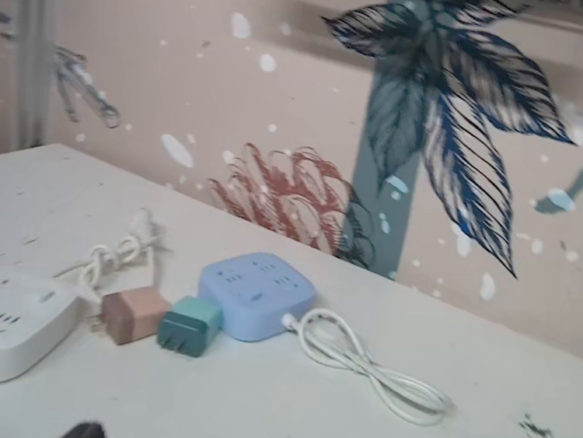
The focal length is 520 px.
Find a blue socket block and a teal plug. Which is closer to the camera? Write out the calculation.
Blue socket block: pixel (254, 285), depth ≈ 52.3 cm
Teal plug: pixel (192, 324), depth ≈ 45.5 cm
Comparison: 45.5 < 52.3
Closer to the camera: teal plug
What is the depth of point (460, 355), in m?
0.539
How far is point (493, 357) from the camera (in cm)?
54.6
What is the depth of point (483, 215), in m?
0.633
